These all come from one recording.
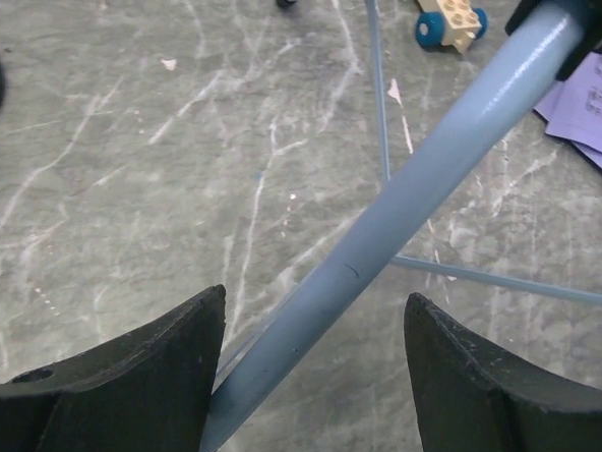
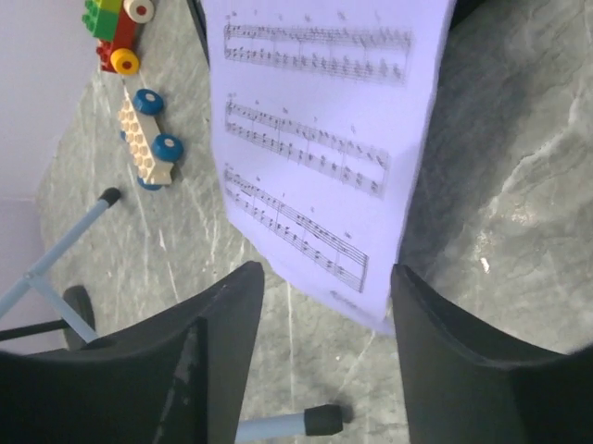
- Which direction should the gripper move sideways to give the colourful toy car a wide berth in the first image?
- left
